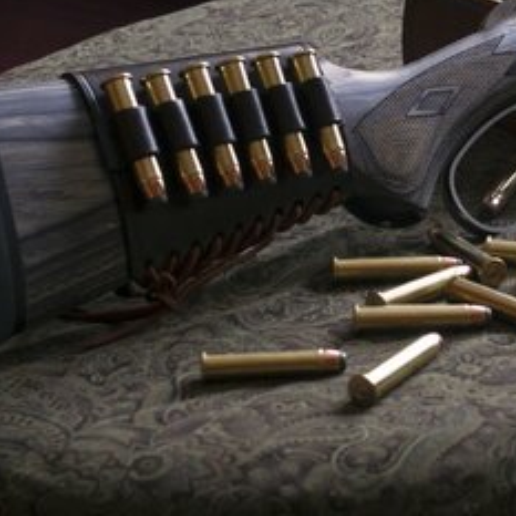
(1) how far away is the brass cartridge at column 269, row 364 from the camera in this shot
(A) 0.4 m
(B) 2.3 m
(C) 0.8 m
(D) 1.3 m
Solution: D
